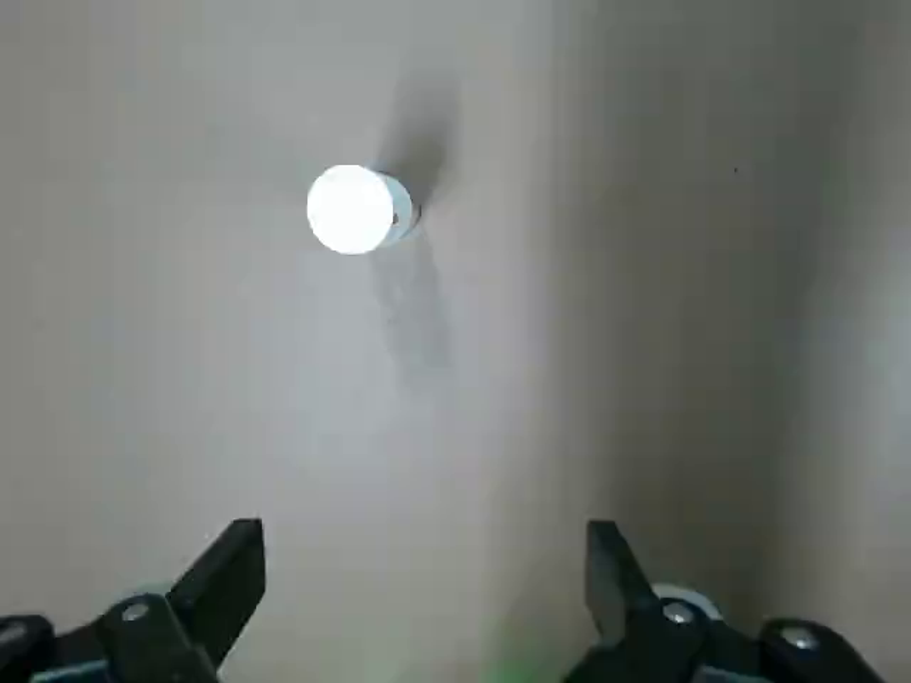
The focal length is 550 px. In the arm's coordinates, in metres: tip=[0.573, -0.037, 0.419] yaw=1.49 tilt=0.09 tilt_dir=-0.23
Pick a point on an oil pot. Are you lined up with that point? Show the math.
Oil pot: pixel (352, 209)
Where the gripper would land: (462, 309)
Offset right in the picture ≈ -0.071 m
Offset up in the picture ≈ 0.096 m
Picture right, in the arm's axes = (cos(yaw), sin(yaw)) = (cos(1.49), sin(1.49)) = (0.081, 0.997)
Picture up, in the arm's axes = (-sin(yaw), cos(yaw)) = (-0.997, 0.081)
Move = offset right * picture right + offset up * picture up = -0.071 * (0.081, 0.997) + 0.096 * (-0.997, 0.081) = (-0.101, -0.063) m
New position = tip + move = (0.573, -0.037) + (-0.101, -0.063) = (0.472, -0.100) m
Length of the move = sqrt((-0.101)^2 + (-0.063)^2) = 0.119 m
Lined up (within 0.02 m)? 0.119 >= 0.02, so no
